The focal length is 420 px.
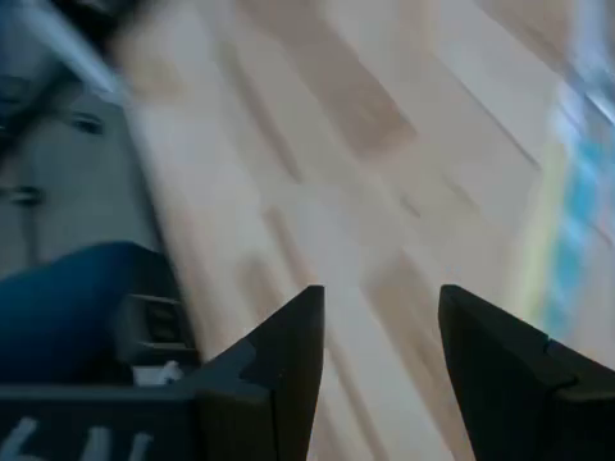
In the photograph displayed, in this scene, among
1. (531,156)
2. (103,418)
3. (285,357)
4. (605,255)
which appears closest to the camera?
(103,418)

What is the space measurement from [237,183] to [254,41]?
152 millimetres

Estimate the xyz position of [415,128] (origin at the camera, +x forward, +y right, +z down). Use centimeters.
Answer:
(29.0, 7.7, -7.2)

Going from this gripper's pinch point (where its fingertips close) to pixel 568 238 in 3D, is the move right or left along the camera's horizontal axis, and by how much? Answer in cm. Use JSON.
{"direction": "right", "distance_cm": 12.4}

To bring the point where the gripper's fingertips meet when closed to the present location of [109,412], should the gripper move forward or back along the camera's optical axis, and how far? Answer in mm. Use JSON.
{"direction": "back", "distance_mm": 71}

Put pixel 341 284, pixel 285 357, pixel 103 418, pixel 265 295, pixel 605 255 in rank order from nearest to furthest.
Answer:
pixel 103 418, pixel 285 357, pixel 605 255, pixel 341 284, pixel 265 295

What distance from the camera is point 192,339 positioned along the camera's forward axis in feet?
1.099

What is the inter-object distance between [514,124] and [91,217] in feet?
7.397

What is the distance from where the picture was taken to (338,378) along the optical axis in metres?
0.270

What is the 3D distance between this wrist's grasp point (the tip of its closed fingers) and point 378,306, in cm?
16.6

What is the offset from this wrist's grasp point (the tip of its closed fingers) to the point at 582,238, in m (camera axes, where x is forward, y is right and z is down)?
(0.105, 0.129, -0.015)

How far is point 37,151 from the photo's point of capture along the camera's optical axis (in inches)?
106.71

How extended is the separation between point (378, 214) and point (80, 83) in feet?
1.711

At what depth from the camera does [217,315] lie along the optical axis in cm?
34.3

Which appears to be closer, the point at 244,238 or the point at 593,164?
the point at 593,164

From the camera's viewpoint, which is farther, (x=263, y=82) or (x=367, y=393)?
(x=263, y=82)

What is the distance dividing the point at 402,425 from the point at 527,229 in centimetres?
13.6

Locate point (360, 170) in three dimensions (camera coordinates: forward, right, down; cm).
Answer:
(30.5, 4.0, -4.4)

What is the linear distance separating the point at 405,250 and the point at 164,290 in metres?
0.205

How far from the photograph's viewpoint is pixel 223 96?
0.419 metres

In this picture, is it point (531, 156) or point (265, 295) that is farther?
point (265, 295)

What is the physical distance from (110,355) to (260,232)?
18.47 inches

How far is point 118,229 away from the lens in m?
2.001

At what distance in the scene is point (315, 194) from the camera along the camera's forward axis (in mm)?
323

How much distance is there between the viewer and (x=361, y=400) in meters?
0.257

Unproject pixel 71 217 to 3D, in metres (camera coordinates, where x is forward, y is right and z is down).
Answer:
(2.269, -1.227, -0.070)

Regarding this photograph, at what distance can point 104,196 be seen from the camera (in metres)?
2.148
